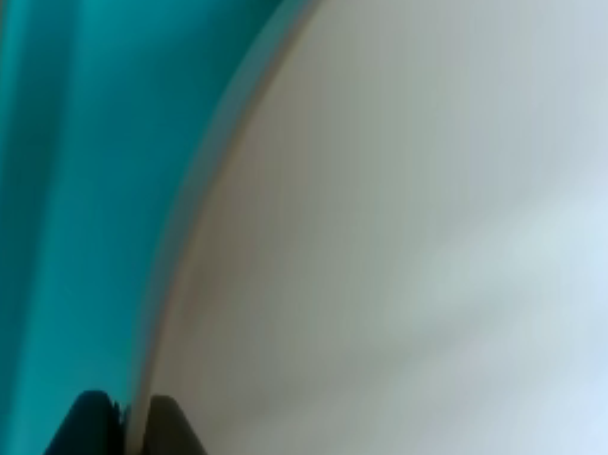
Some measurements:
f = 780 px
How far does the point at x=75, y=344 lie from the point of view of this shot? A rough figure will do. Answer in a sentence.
The camera sees the point at x=75, y=344 at a depth of 0.21 m.
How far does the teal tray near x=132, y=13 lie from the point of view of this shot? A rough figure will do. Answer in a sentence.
The camera sees the teal tray near x=132, y=13 at a depth of 0.19 m.
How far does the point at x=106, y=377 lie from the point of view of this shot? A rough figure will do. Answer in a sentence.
The camera sees the point at x=106, y=377 at a depth of 0.21 m.
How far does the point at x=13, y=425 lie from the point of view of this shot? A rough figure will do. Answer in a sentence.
The camera sees the point at x=13, y=425 at a depth of 0.21 m.
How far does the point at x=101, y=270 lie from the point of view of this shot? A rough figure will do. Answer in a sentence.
The camera sees the point at x=101, y=270 at a depth of 0.20 m.
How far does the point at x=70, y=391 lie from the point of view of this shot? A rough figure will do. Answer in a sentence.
The camera sees the point at x=70, y=391 at a depth of 0.21 m.
